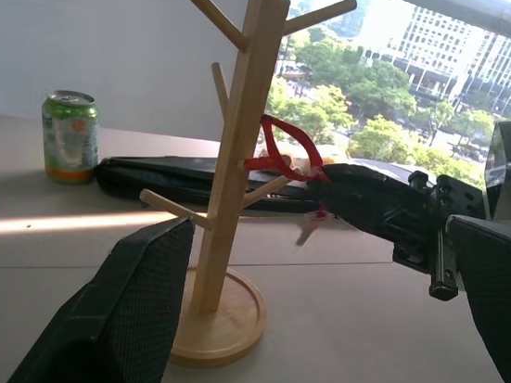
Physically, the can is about twelve centimetres in length.
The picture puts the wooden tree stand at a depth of twenty-four centimetres.
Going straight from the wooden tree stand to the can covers thirty-one centimetres.
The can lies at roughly forty-four centimetres from the camera.
